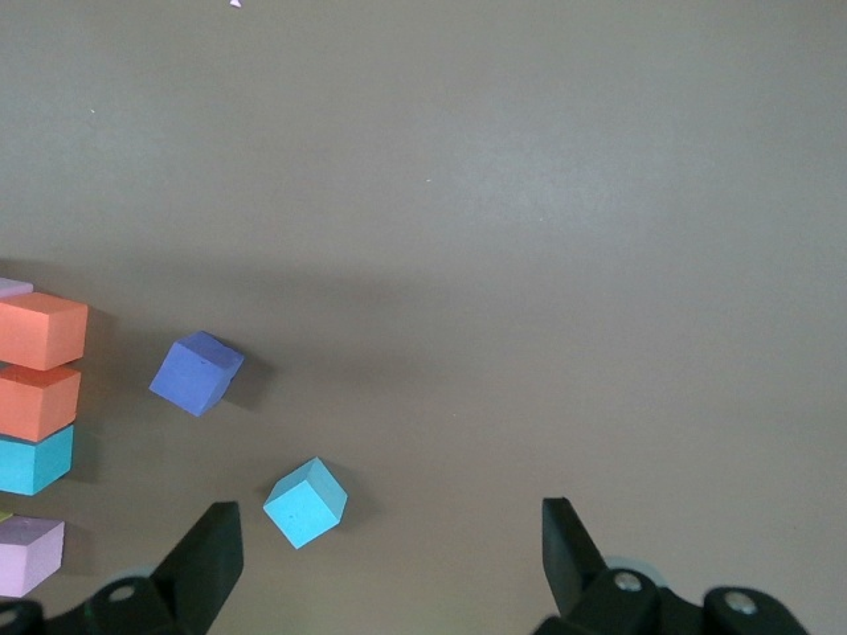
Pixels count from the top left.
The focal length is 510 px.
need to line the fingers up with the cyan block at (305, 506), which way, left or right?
Left

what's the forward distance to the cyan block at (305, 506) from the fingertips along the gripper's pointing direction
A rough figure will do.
36 cm

